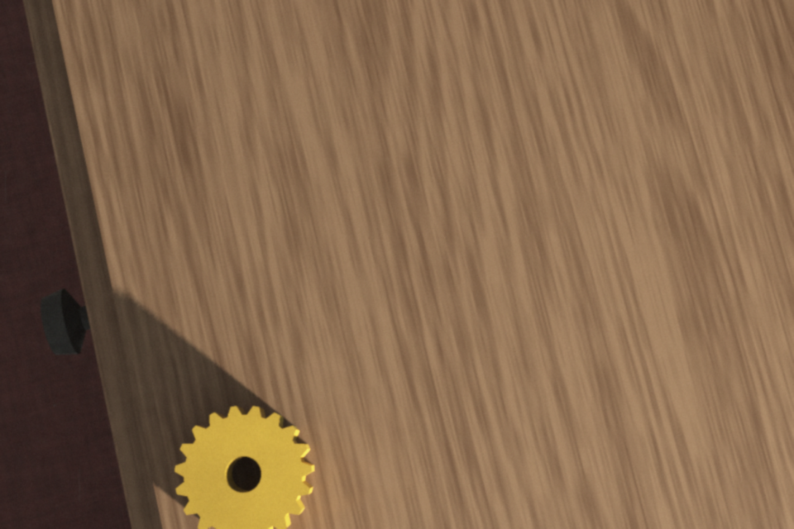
What's the depth of the gear at (221, 459) in this frame in cm? -> approx. 42 cm
Is the point at (562, 442) more distant from the camera than 27 cm? -> yes
The point at (340, 480) is how far from the camera in cm? -> approx. 44 cm
How far away from the viewer does the point at (643, 516) sit in cm? -> approx. 44 cm
distance from camera to the point at (642, 235) in cm? -> approx. 45 cm
What depth would a depth sensor at the camera report for the point at (724, 273) in cm? -> approx. 45 cm
What's the distance to the point at (425, 326) from the camera position in cm? -> approx. 45 cm
depth from camera for the point at (564, 225)
[cm] -> approx. 45 cm
